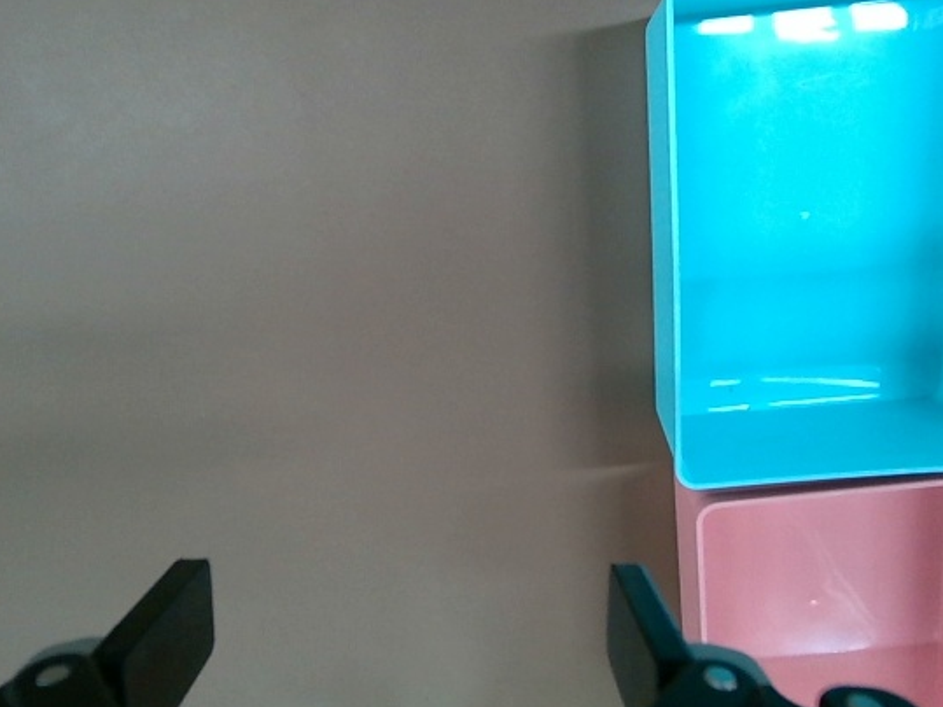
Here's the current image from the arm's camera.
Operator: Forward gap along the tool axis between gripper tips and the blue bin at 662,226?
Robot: Something like 11.5 inches.
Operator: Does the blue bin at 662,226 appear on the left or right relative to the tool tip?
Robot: Right, I think.
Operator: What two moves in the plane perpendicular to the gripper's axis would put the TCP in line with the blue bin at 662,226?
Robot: The gripper should go 5.7 inches to the right and 3.8 inches up.
